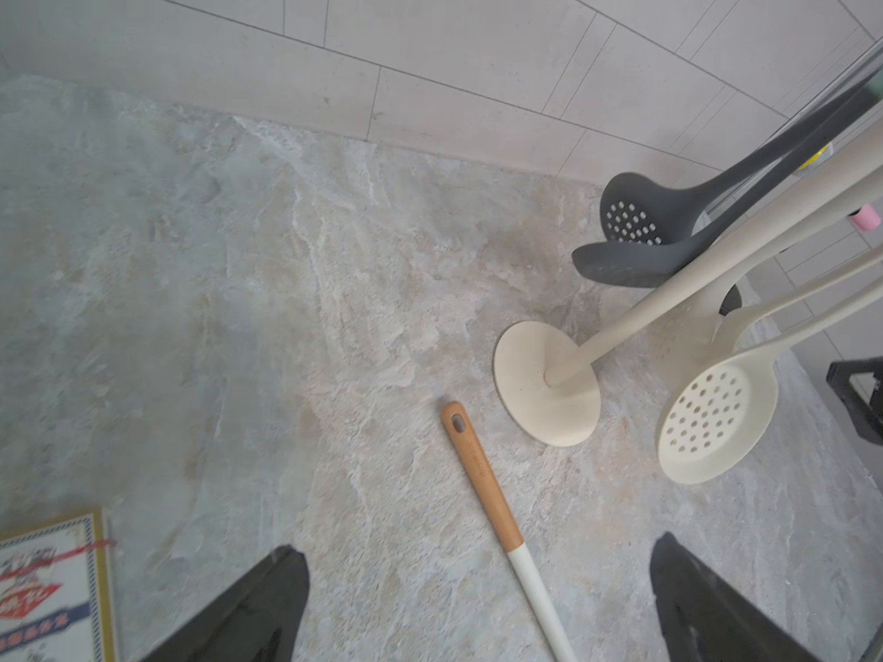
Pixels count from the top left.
[request] How far forward until the jaws are level with the wooden handle at (454, 415)? A rough figure will do.
[reply] 0.20 meters.
[request] Tell me whether the wooden handle at (454, 415) is left or right of the end effector.
[reply] Left.
